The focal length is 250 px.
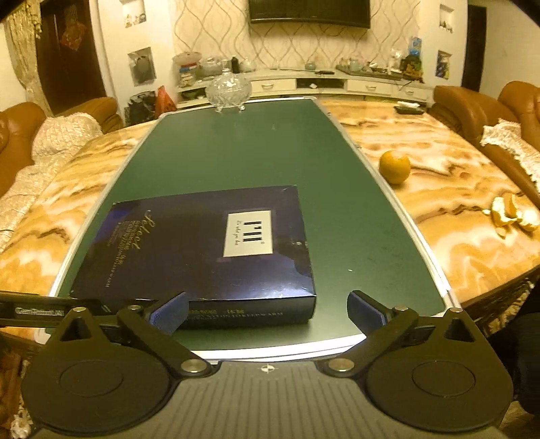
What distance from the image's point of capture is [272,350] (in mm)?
232

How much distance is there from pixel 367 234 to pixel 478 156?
59.8 centimetres

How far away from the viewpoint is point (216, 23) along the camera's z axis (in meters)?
1.606

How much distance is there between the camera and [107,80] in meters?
1.742

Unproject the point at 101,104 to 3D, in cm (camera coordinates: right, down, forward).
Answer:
(-109.4, -84.1, 122.8)

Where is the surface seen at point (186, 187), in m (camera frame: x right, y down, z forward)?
(-0.149, -0.083, 0.444)

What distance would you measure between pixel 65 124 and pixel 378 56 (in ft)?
8.823

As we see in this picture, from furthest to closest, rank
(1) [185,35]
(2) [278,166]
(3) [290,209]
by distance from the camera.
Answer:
(1) [185,35] → (2) [278,166] → (3) [290,209]

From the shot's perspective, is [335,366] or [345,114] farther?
[345,114]

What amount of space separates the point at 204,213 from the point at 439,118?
1.755 m

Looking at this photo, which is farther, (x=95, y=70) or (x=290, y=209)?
(x=95, y=70)

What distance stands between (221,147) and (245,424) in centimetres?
57.4

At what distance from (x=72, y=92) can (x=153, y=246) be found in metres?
2.853

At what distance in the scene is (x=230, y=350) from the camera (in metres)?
0.233

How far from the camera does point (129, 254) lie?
251mm

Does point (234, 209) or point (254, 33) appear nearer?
point (234, 209)

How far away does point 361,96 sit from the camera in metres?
1.901

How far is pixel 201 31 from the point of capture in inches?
64.47

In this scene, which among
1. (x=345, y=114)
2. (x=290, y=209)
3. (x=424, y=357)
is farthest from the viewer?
(x=345, y=114)

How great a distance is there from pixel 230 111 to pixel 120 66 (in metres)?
1.932

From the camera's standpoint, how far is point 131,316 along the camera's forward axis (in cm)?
7.8

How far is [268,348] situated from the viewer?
0.233m

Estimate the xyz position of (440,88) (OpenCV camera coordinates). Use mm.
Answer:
(1151, -956, 1181)
